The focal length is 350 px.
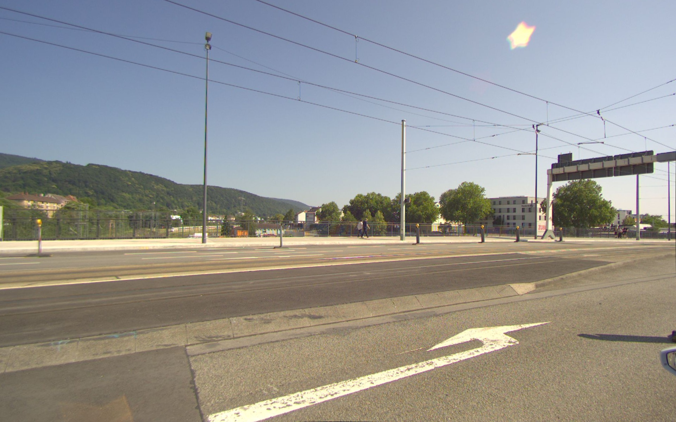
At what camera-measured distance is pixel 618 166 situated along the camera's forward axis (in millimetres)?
34109

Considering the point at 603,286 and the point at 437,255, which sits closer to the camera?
the point at 603,286

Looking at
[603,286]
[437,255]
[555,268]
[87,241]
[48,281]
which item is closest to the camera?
[48,281]

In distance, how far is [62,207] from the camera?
21458 millimetres

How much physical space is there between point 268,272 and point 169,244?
14325mm

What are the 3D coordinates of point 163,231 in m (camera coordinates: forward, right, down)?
(24.22, -12.40, 1.19)

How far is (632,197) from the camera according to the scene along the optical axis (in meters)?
50.0

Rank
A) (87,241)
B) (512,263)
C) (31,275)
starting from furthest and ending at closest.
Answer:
(87,241), (512,263), (31,275)

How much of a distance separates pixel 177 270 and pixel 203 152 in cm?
1484

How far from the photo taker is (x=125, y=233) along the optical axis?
75.6ft

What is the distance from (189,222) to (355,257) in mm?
17486

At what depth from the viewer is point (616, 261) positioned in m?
12.1

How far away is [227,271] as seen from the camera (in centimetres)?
775

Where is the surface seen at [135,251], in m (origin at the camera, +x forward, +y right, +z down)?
(15.86, -9.39, 1.66)

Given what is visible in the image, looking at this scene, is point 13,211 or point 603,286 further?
point 13,211

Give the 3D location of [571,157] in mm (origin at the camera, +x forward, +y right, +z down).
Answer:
(37855, 25206, -5889)

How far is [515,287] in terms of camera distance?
702 cm

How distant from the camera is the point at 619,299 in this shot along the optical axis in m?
6.49

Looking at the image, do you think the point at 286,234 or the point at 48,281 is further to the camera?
the point at 286,234

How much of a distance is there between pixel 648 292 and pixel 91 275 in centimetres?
1176

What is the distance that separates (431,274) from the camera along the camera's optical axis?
7827 mm

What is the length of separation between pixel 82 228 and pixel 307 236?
14458 millimetres

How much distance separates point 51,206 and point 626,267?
1123 inches
